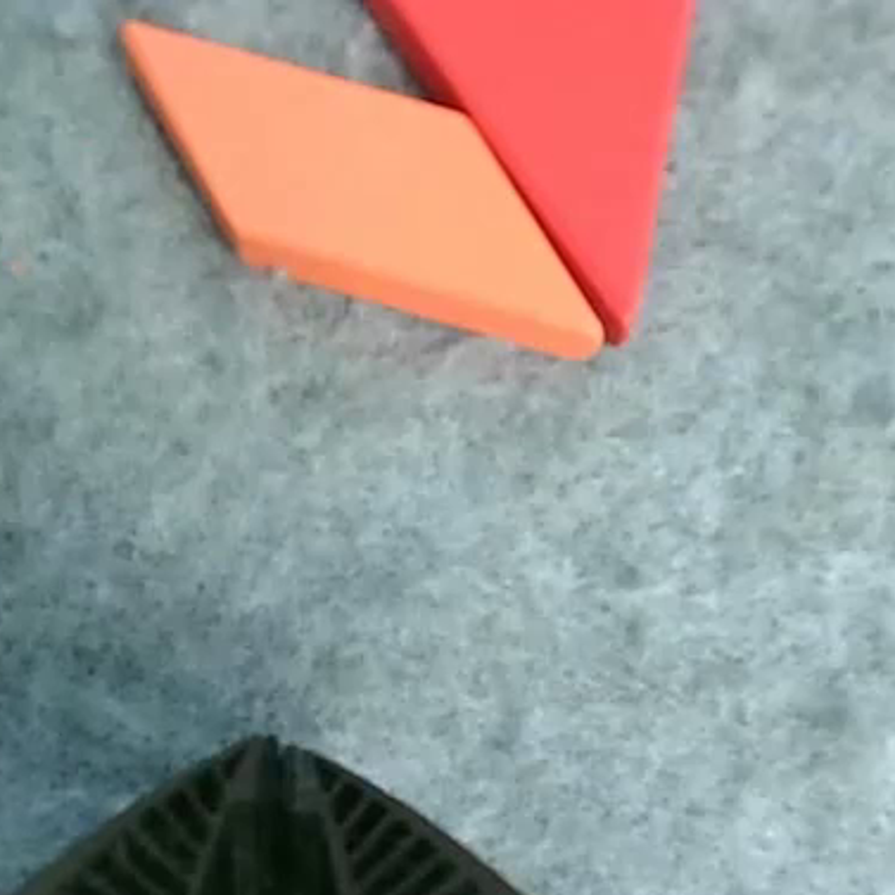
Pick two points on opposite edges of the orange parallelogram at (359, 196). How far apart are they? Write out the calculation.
Real size ≈ 2.6 cm
Endpoints: (332, 289), (389, 93)
Apparent size = √((389 - 332)² + (289 - 93)²) = 204 px
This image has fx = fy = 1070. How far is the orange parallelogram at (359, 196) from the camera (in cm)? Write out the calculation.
Depth = focal length · real size / apparent size = 1070 · 2.6 / 204 = 13.6 cm
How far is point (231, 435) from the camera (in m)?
0.141
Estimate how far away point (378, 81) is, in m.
0.148
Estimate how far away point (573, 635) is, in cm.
13.9
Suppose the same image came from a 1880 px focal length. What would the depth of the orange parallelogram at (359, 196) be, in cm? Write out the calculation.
Depth = focal length · real size / apparent size = 1880 · 2.6 / 204 = 24.0 cm
